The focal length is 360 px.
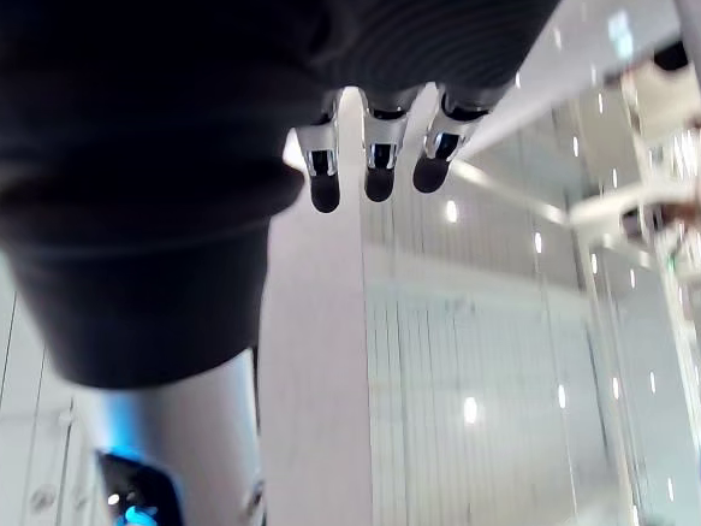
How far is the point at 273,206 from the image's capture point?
0.198 ft

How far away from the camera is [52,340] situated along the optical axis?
62 mm

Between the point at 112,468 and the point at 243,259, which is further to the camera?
the point at 112,468

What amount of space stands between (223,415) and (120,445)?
0.037 metres

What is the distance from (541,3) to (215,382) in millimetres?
105

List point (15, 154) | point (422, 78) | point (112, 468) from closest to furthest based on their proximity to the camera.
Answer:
point (15, 154) → point (422, 78) → point (112, 468)

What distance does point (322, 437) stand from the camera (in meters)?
0.734

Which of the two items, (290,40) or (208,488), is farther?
(208,488)

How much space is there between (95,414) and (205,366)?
0.024 meters

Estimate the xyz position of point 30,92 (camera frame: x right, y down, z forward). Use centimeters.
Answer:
(-3.6, -1.9, 4.1)

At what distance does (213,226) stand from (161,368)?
1.22 inches

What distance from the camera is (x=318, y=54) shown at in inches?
2.04

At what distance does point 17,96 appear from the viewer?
4.1 cm

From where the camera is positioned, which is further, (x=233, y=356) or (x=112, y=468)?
(x=112, y=468)

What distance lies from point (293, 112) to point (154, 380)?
0.055 m

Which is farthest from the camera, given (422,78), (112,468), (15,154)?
(112,468)

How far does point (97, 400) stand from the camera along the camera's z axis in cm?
6.8

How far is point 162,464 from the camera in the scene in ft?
0.338

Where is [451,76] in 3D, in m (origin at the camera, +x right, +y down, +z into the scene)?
(0.017, -0.032, 0.065)

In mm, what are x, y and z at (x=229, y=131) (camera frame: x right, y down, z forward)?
(-17, -18, 51)

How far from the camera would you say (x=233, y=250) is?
0.061m

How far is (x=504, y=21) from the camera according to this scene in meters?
0.059

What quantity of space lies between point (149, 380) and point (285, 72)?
2.31 inches
